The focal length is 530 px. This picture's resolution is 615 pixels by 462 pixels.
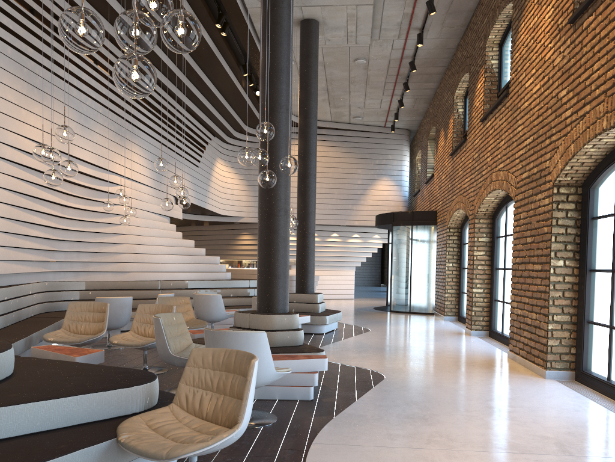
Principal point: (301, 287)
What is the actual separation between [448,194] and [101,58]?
7.86m

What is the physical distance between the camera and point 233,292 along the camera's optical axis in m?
11.5

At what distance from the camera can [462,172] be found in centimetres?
1093

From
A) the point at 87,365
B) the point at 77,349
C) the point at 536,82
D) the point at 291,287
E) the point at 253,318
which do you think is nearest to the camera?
the point at 87,365

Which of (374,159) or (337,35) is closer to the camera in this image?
(337,35)

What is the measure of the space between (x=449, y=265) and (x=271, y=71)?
7973 millimetres

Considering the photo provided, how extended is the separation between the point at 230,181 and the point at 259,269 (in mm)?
12238

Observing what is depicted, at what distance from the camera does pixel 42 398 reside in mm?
2740

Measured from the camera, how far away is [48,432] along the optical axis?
9.00ft

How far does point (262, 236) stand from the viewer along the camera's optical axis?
19.8ft

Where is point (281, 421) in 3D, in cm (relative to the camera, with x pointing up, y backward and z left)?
(-108, -429, 16)

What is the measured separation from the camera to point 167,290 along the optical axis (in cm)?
1058

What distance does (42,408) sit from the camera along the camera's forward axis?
2.71 m

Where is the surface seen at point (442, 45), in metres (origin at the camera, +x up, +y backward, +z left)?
(5.34, -11.65, -3.12)

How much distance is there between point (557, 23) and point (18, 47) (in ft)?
21.5

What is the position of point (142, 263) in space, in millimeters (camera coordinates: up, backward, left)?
(487, -10489, 3144)

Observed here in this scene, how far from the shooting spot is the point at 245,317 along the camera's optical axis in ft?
19.7

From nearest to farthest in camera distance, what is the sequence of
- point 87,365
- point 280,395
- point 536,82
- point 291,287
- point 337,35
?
point 87,365 → point 280,395 → point 536,82 → point 337,35 → point 291,287

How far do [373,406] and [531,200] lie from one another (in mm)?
3678

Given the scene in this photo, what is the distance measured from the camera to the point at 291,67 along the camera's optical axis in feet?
19.8

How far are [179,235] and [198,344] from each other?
7070mm

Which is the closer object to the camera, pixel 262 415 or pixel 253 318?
pixel 262 415

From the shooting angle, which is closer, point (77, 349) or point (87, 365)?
point (87, 365)
